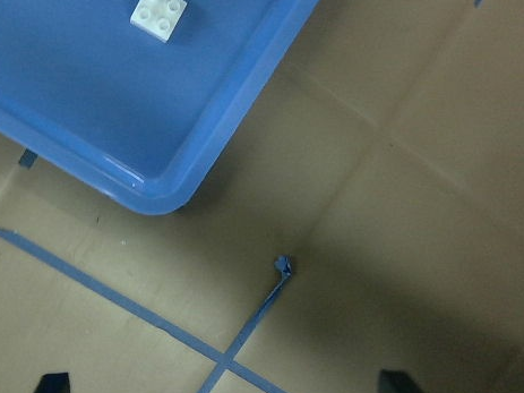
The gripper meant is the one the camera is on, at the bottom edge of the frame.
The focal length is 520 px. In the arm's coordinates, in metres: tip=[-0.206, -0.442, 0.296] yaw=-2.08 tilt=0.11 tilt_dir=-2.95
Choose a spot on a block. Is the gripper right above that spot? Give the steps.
Block: at (159, 9)
Spot straight below the gripper: (178, 198)
Error right in the picture ≈ -0.014 m
Error up in the picture ≈ 0.149 m
Picture right, in the arm's axes = (cos(yaw), sin(yaw)) = (cos(-2.08), sin(-2.08)) = (-0.487, -0.873)
Picture up, in the arm's axes = (-sin(yaw), cos(yaw)) = (0.873, -0.487)
Move = error right × picture right + error up × picture up = -0.014 × (-0.487, -0.873) + 0.149 × (0.873, -0.487) = (0.137, -0.060) m
Target = tip + move = (-0.206, -0.442) + (0.137, -0.060) = (-0.069, -0.502) m
Length of the move = √(0.137² + (-0.060)²) = 0.150 m
Lined up (within 0.02 m)? 0.150 ≥ 0.02, so no
